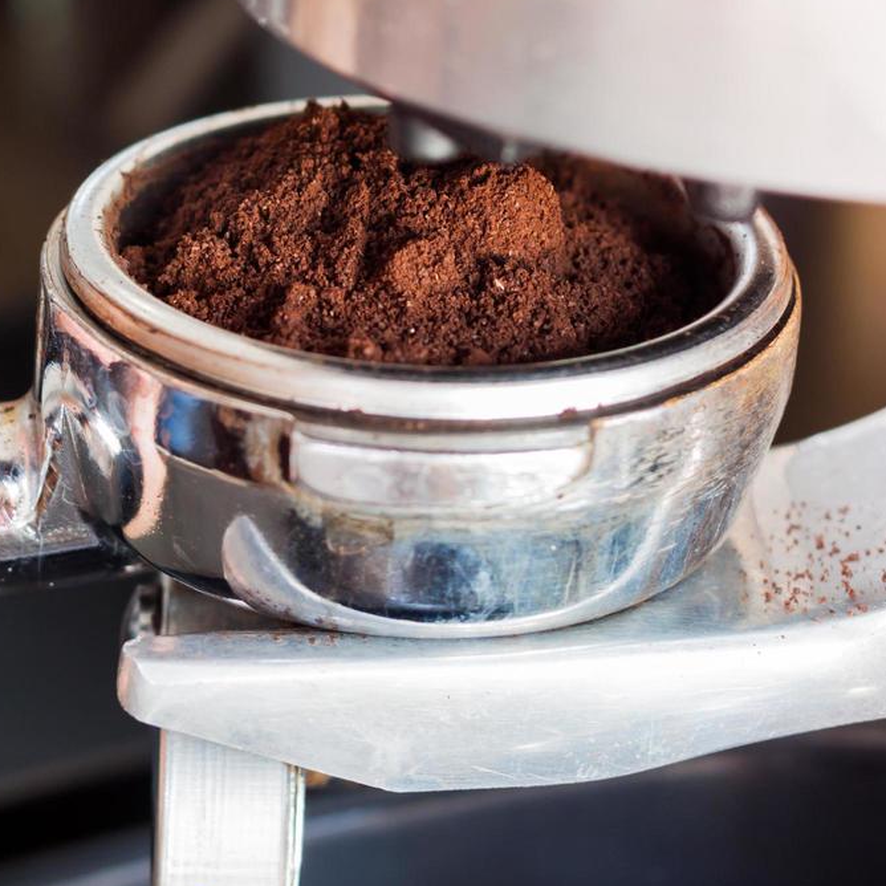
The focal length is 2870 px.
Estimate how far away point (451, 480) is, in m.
0.279
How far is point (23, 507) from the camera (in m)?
0.316
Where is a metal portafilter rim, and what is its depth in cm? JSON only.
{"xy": [407, 383], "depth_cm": 27.8}
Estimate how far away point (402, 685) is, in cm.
29.8
